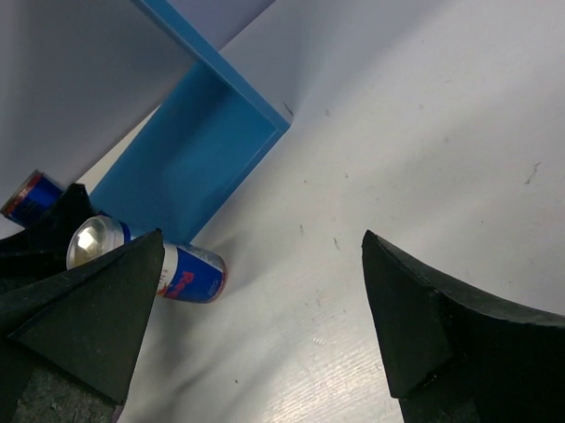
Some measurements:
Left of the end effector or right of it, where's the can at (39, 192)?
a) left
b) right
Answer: a)
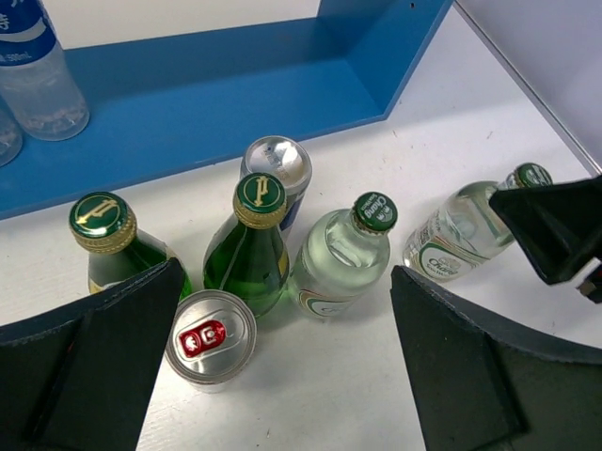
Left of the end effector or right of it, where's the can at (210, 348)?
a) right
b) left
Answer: b)
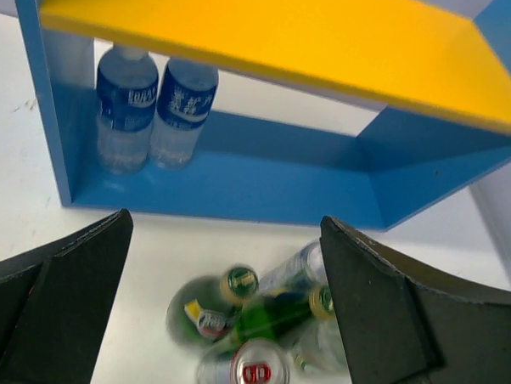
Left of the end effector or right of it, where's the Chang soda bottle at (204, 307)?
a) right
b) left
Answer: b)
